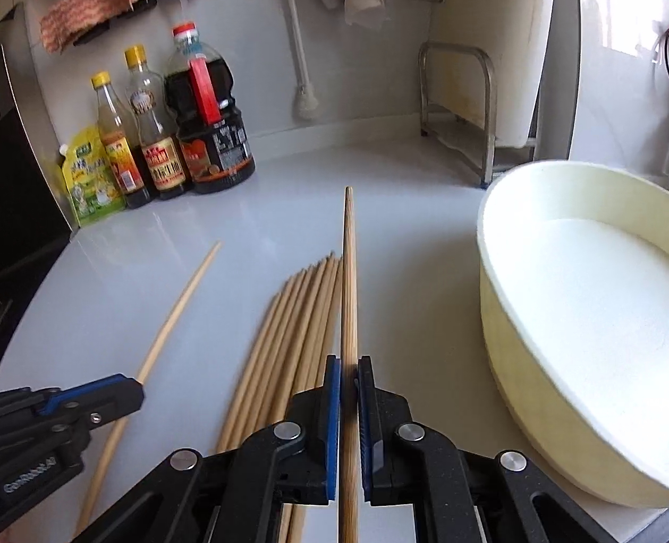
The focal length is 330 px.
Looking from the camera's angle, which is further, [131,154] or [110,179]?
[110,179]

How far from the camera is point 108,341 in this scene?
256 millimetres

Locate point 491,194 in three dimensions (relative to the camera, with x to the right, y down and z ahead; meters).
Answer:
(0.102, -0.052, 0.193)

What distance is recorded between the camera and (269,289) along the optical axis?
10.92 inches

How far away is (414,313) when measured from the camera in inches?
9.22

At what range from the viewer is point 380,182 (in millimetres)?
397

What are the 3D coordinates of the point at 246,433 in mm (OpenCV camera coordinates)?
(-55, 98, 176)

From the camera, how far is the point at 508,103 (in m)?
0.267

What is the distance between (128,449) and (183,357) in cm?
8.8

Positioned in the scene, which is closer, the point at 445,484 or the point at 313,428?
the point at 445,484

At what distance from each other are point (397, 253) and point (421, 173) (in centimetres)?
17.2

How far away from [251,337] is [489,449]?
0.599ft

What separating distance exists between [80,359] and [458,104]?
53.6 centimetres

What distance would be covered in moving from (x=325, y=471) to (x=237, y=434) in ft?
0.448

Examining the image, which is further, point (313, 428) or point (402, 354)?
point (402, 354)

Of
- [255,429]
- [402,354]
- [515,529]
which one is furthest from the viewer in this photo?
[402,354]

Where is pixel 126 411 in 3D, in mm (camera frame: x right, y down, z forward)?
(-113, 73, 138)

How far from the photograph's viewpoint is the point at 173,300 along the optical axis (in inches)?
11.30

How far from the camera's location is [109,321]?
0.910ft

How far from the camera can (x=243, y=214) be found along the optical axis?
15.23 inches

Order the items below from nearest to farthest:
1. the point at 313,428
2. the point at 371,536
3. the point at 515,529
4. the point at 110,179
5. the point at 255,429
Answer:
the point at 515,529 → the point at 313,428 → the point at 371,536 → the point at 255,429 → the point at 110,179

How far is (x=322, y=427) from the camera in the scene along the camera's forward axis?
0.076 metres

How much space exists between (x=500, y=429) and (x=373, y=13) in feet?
1.574
